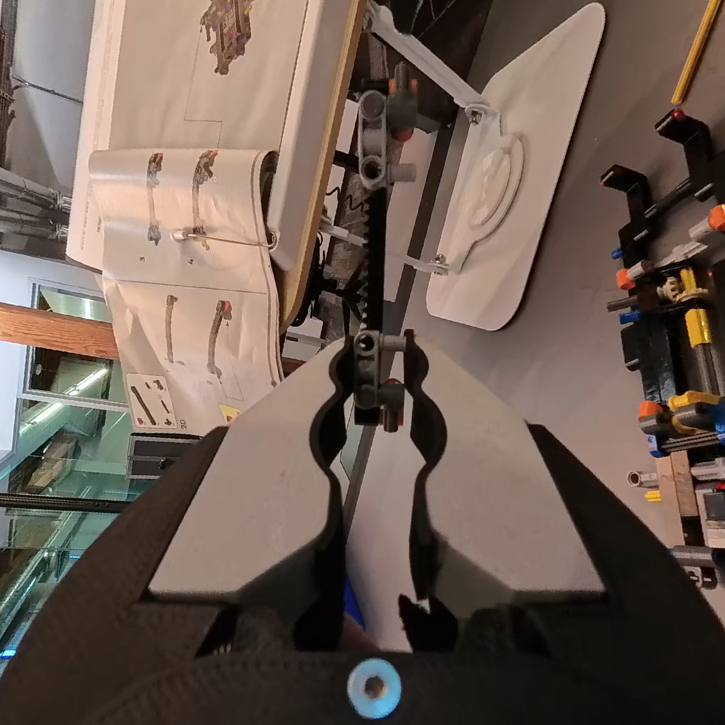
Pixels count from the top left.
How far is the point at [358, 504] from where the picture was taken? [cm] 55.7
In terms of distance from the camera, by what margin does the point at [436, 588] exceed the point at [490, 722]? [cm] 2.6
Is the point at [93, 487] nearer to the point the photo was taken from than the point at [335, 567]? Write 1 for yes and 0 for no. 0
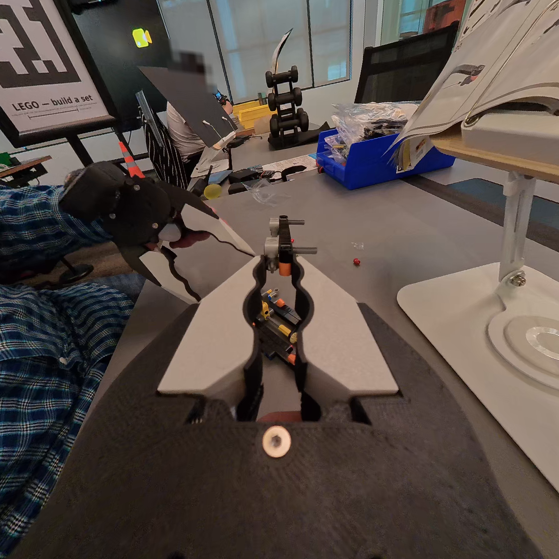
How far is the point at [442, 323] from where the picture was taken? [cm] 24.3
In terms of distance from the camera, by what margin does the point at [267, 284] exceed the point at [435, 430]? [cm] 29.0
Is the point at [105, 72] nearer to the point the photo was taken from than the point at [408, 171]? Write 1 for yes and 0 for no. 0
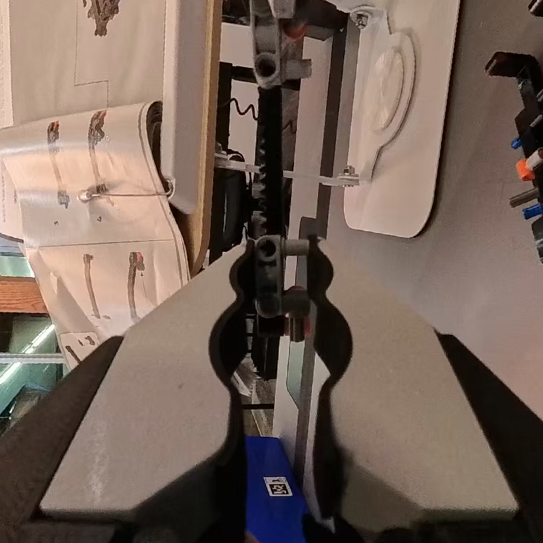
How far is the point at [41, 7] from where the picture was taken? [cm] 38.1
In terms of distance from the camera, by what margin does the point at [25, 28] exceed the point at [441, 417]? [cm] 32.0
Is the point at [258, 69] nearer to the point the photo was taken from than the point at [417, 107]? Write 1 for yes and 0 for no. 1
